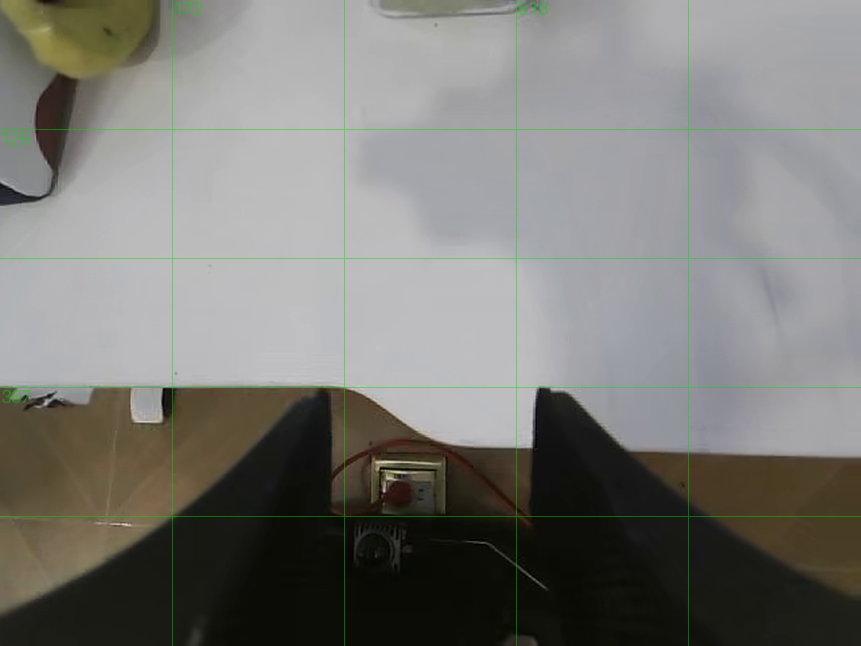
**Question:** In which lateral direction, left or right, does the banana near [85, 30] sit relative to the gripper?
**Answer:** Left.

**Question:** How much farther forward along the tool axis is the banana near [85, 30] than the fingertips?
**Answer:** 22.7cm.

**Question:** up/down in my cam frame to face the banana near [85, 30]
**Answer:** Up.

